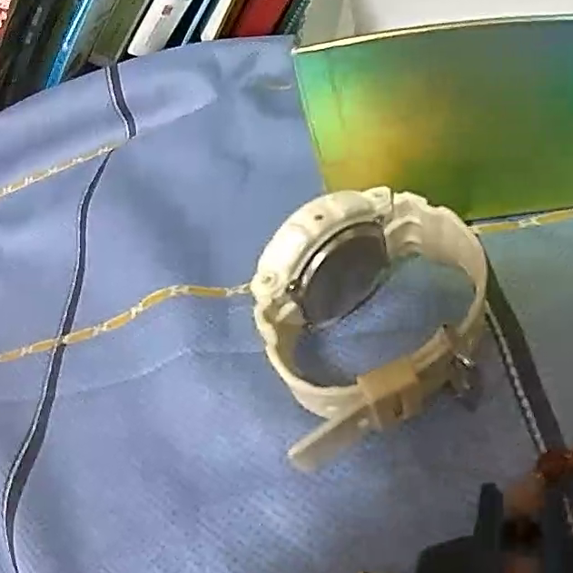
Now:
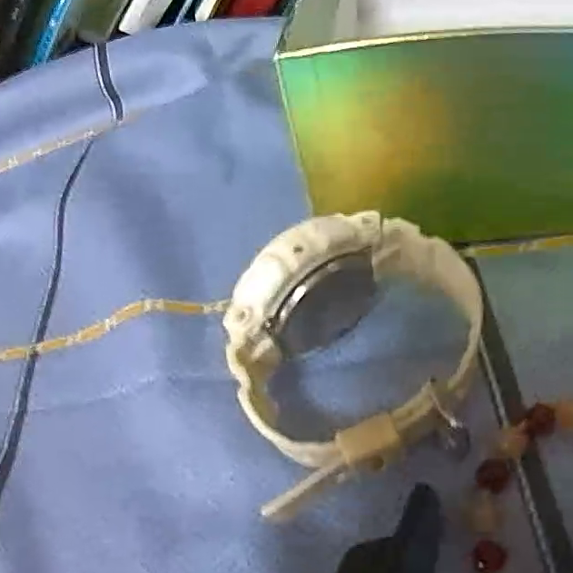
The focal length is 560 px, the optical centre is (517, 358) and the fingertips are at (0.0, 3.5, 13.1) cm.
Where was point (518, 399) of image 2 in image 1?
[525, 352]
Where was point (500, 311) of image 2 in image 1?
[504, 278]
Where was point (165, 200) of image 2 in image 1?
[182, 207]
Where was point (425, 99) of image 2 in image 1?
[430, 87]
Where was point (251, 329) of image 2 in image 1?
[276, 291]
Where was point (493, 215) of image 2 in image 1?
[494, 195]
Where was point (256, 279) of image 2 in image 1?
[279, 246]
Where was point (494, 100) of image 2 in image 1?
[493, 87]
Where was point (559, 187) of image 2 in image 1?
[555, 166]
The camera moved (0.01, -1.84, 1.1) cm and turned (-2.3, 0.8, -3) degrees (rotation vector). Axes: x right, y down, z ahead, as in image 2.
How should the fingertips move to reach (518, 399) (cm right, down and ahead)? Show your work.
In image 1: (525, 352)
Lens distortion: small
With the camera's turn undone = (525, 352) rotated by (2.3, -0.8, 3) degrees = (518, 330)
Disparity in y = 330 − 399 = -69 px
Pixels from centre = 330 − 358 = -28 px
Depth = (focal length × move down − pixels from centre × move ahead) / disparity = (560 × (-1.84) − (-28) × 1.1) / (-69) = (-1030.4 − (-30.8)) / (-69) = -999.6 / (-69) = 14.5 cm
Right of the camera = (x − centre x) × depth / focal length = (518 − 517) × 14.5 / 560 = 0.0 cm
Down from the camera = (y − centre y) × depth / focal length = (399 − 358) × 14.5 / 560 = 1.1 cm
Offset = (right, down, depth) − fingertips = (0.0, 1.1, 14.5) − (0.0, 3.5, 13.1) = (0.0, -2.4, 1.4) cm
Is that point where the fingertips would close? no
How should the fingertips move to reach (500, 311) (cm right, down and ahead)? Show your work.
In image 1: (504, 278)
Lens distortion: small
With the camera's turn undone = (504, 278) rotated by (2.3, -0.8, 3) degrees = (501, 254)
Disparity in y = 254 − 311 = -57 px
Pixels from centre = 254 − 358 = -104 px
Depth = (focal length × move down − pixels from centre × move ahead) / disparity = (560 × (-1.84) − (-104) × 1.1) / (-57) = (-1030.4 − (-114.4)) / (-57) = -916 / (-57) = 16.1 cm
Right of the camera = (x − centre x) × depth / focal length = (500 − 517) × 16.1 / 560 = -0.5 cm
Down from the camera = (y − centre y) × depth / focal length = (311 − 358) × 16.1 / 560 = -1.4 cm
Offset = (right, down, depth) − fingertips = (-0.5, -1.4, 16.1) − (0.0, 3.5, 13.1) = (-0.5, -4.9, 3.0) cm
Is that point where the fingertips would close? no
